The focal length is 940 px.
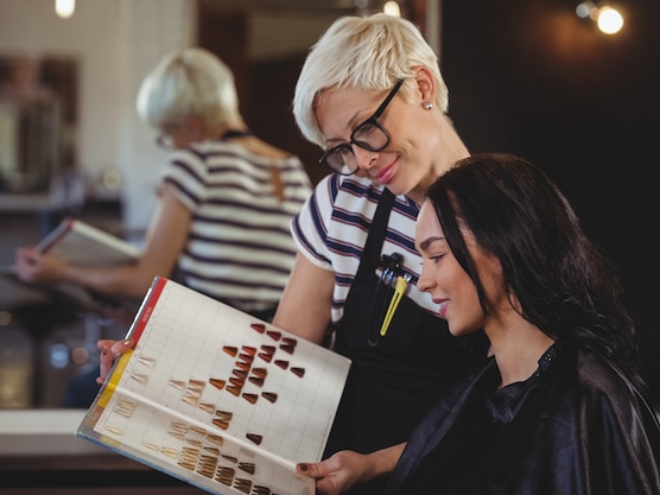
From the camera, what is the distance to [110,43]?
10.1 m

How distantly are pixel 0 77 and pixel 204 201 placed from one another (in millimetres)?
7849

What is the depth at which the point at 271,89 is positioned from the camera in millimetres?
6862

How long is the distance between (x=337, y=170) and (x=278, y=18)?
20.1 feet

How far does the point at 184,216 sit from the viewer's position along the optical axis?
2903mm

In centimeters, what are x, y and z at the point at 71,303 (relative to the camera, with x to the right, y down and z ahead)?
(-97, 21, 355)

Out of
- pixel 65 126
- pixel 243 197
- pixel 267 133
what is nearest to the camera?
pixel 243 197

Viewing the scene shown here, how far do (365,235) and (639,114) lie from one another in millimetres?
1865

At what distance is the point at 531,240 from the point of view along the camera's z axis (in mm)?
1540

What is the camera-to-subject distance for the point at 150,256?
2.92 meters

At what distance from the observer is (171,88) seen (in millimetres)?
3068

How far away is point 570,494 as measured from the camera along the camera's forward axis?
1473mm

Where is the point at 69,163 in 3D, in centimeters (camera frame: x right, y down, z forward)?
(-278, -90, 1003)

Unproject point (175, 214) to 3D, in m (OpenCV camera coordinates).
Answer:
(-0.48, -0.10, 2.89)

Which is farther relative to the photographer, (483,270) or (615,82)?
(615,82)

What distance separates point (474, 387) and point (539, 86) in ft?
6.41

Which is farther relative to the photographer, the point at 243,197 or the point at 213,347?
the point at 243,197

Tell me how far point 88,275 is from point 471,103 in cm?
149

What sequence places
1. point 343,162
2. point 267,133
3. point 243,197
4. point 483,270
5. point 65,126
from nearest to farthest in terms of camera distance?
point 483,270, point 343,162, point 243,197, point 267,133, point 65,126

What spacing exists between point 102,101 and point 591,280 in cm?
918

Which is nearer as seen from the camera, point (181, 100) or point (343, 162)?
point (343, 162)

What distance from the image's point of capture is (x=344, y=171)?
6.20 ft

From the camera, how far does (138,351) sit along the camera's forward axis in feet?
5.43
